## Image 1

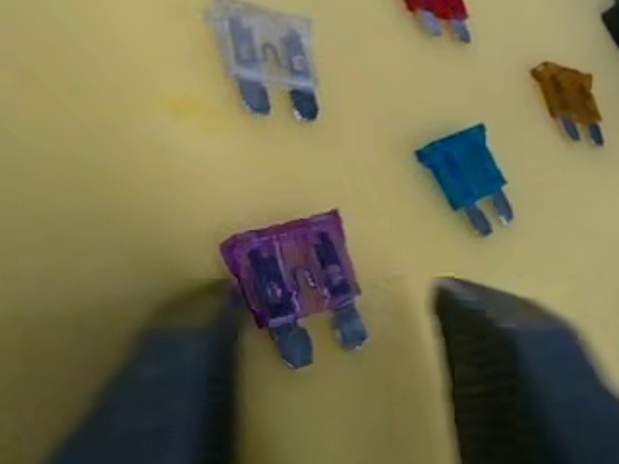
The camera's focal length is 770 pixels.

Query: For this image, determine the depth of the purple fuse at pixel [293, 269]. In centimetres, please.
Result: 11
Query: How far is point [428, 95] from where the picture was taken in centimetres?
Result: 15
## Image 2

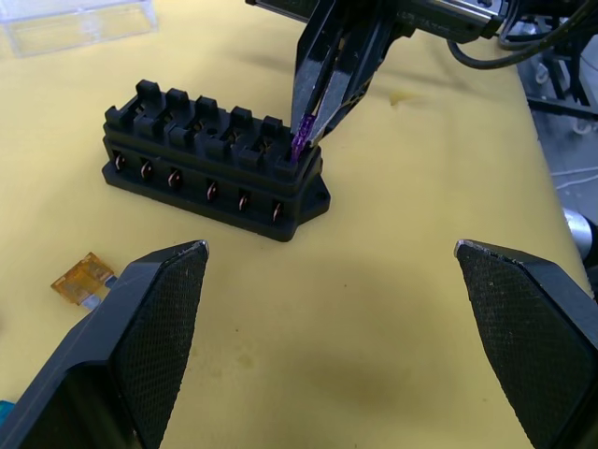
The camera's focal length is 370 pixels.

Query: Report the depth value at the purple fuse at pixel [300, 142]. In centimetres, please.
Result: 15
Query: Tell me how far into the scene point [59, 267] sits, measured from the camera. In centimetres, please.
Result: 15
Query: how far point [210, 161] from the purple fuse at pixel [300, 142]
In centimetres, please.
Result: 4
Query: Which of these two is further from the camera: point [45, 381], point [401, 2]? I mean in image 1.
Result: point [401, 2]
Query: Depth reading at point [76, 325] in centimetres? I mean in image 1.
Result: 9
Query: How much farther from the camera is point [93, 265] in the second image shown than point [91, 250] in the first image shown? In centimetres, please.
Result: 5
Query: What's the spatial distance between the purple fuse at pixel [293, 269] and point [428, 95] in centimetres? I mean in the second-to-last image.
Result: 6
